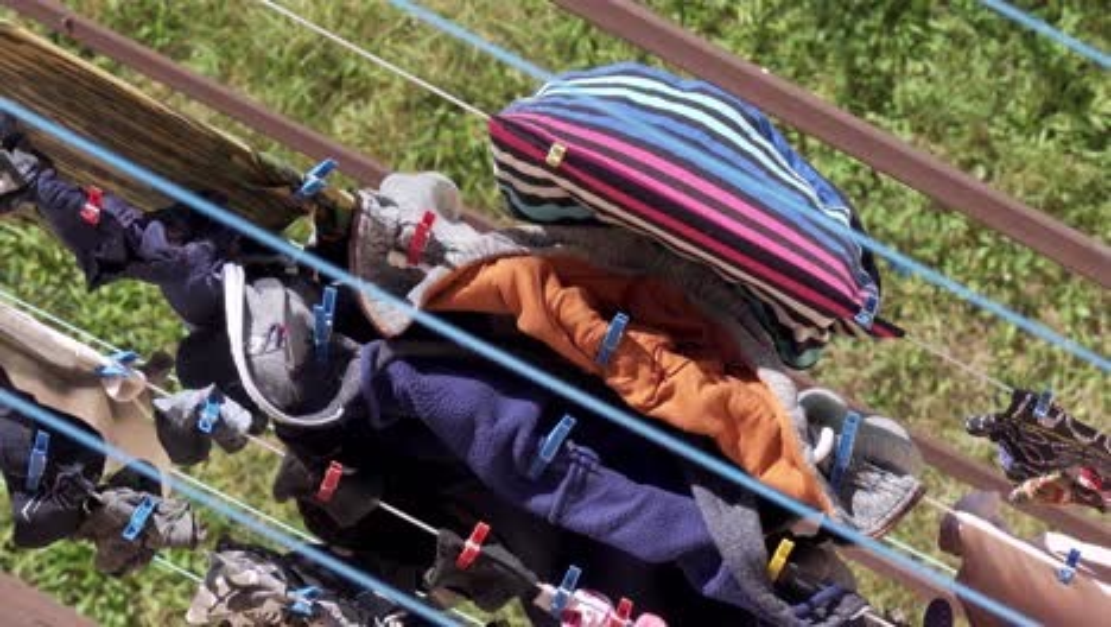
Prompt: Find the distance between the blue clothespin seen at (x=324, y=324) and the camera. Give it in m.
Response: 2.4 m.

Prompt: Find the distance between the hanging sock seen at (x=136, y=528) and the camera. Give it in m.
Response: 2.4 m.

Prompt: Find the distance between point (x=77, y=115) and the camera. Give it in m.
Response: 2.4 m.

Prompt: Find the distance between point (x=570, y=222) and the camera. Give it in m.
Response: 2.4 m.

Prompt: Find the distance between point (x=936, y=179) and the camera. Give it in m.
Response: 2.8 m.

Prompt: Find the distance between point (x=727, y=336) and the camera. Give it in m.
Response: 2.4 m.

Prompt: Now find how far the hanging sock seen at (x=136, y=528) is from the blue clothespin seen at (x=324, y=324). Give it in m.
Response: 0.3 m.

